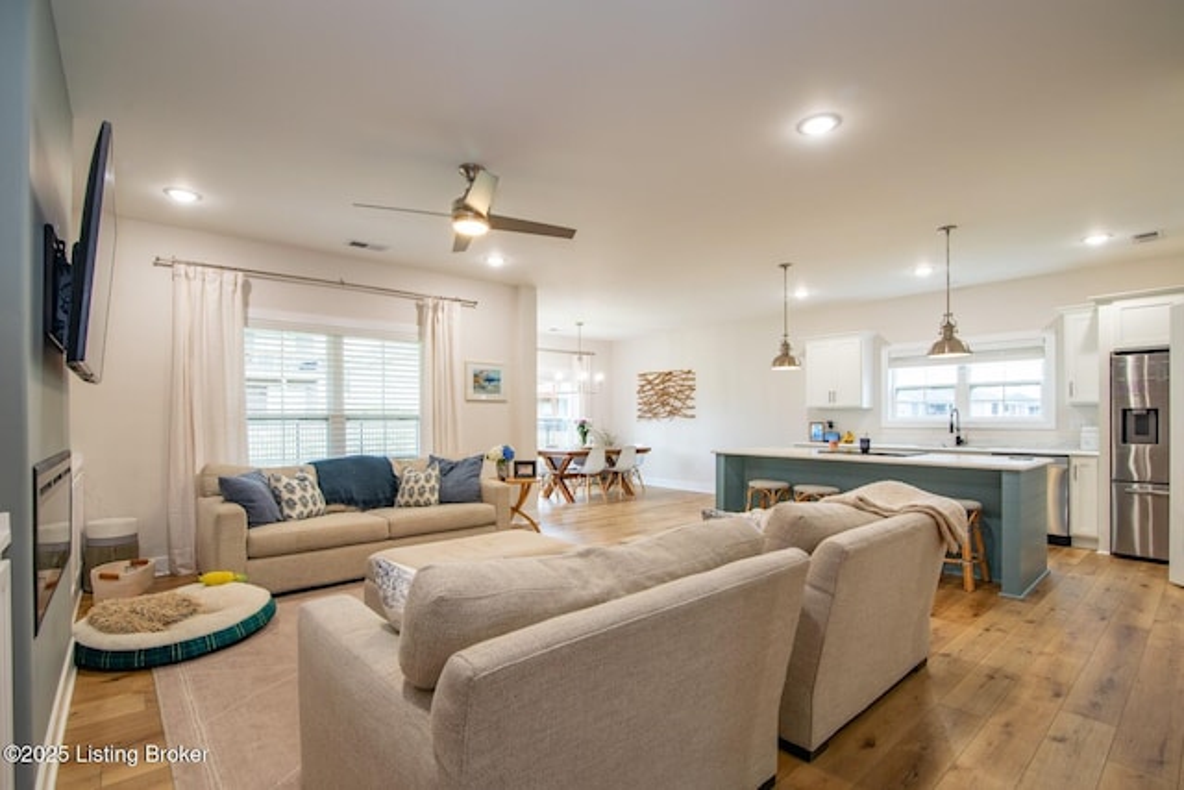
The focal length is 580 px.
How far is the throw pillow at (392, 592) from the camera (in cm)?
159.1
